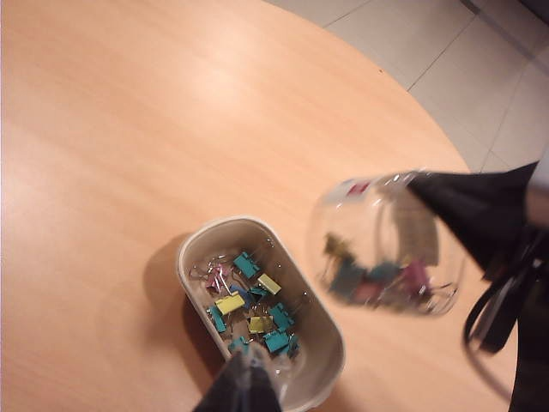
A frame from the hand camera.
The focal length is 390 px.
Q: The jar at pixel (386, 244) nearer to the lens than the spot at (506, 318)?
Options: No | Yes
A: No
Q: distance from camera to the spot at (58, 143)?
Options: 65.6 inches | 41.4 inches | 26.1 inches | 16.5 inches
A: 16.5 inches
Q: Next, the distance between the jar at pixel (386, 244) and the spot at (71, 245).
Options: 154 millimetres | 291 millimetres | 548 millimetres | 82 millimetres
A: 291 millimetres
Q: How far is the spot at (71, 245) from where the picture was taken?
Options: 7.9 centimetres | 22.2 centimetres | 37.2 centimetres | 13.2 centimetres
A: 37.2 centimetres
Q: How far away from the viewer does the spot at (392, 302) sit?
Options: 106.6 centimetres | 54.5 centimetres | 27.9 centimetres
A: 27.9 centimetres
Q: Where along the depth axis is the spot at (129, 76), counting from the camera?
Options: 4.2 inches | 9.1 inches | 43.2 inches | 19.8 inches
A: 19.8 inches
